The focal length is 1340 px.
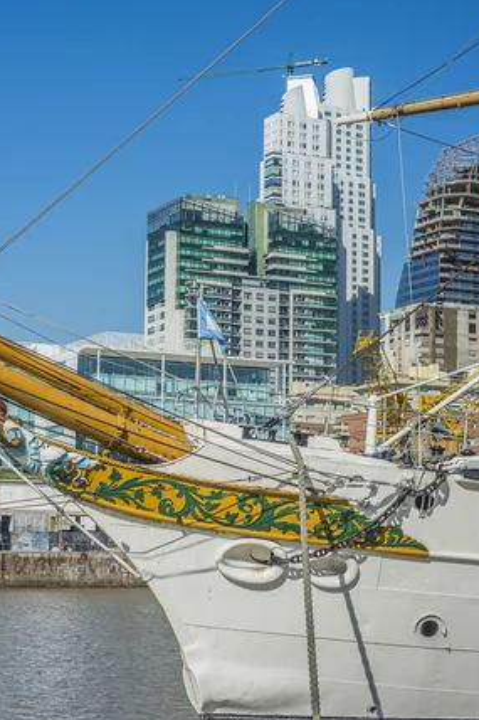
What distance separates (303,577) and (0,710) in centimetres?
1215

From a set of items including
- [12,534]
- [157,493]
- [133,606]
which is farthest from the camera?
[12,534]

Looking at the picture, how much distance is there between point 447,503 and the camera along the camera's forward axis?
562 inches

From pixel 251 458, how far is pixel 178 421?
135cm

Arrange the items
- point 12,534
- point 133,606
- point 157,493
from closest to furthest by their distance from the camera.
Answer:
1. point 157,493
2. point 133,606
3. point 12,534

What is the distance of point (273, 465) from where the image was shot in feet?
46.7

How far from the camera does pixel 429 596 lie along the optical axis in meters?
14.1

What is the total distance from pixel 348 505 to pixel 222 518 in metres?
1.36

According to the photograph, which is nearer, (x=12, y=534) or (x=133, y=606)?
(x=133, y=606)

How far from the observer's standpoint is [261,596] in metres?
14.0

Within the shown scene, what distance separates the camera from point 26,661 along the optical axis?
30520 mm

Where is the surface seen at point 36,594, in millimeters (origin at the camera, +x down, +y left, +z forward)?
(9171, 7953, 52331)

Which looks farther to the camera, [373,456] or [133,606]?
[133,606]

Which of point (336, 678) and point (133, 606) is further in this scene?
point (133, 606)

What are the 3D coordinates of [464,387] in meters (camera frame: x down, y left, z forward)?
(0.37, -2.98, 17.74)

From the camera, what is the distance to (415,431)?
16424 millimetres

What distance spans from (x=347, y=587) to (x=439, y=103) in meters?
13.5

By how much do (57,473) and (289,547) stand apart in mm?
2549

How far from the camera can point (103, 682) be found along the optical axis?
2771 cm

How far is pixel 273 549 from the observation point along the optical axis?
1407 cm

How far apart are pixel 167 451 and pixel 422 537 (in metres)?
2.88

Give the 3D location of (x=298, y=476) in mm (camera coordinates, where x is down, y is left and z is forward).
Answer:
(1198, -603, 13740)

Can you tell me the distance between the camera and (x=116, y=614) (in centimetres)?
4378
